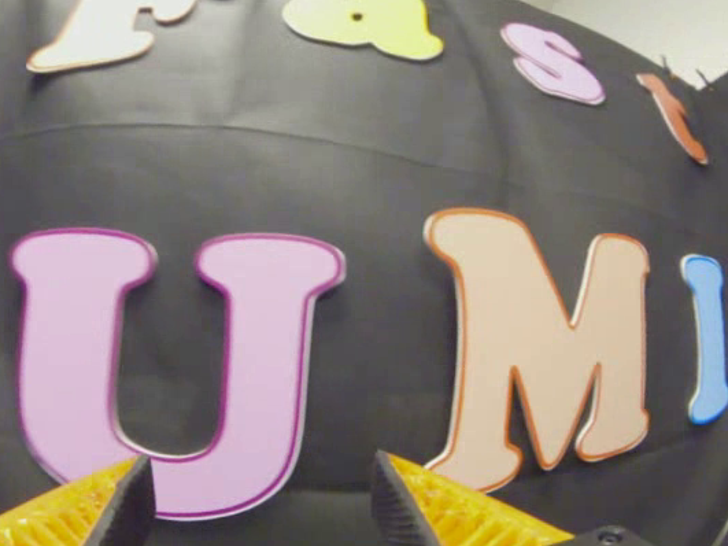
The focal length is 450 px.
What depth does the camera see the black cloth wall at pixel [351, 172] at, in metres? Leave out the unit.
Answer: 0.429
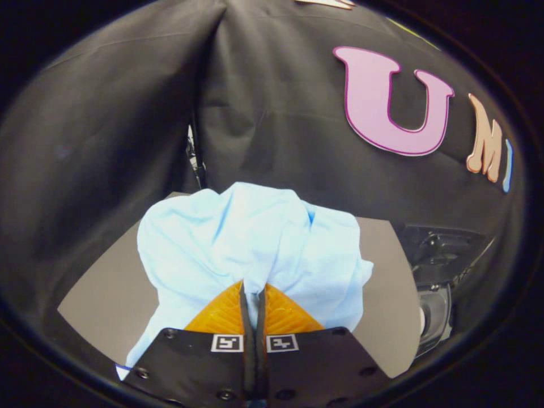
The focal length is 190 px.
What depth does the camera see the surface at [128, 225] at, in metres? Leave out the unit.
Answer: 0.252
